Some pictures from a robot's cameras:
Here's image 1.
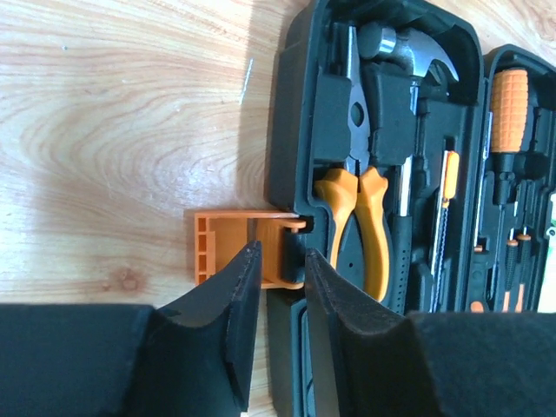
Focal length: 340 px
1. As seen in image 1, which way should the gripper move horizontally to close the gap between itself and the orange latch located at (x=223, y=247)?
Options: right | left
left
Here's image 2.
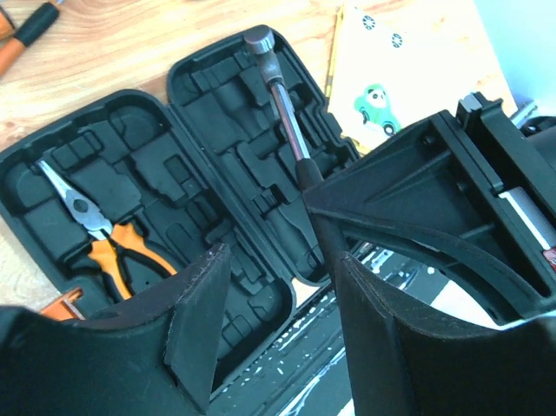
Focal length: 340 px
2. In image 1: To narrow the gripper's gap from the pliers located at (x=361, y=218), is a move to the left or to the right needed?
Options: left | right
right
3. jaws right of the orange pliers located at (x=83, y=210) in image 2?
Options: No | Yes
Yes
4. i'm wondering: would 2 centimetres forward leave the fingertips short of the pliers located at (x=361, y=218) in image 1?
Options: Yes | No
Yes
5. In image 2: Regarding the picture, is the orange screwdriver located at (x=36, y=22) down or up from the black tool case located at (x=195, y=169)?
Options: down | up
up
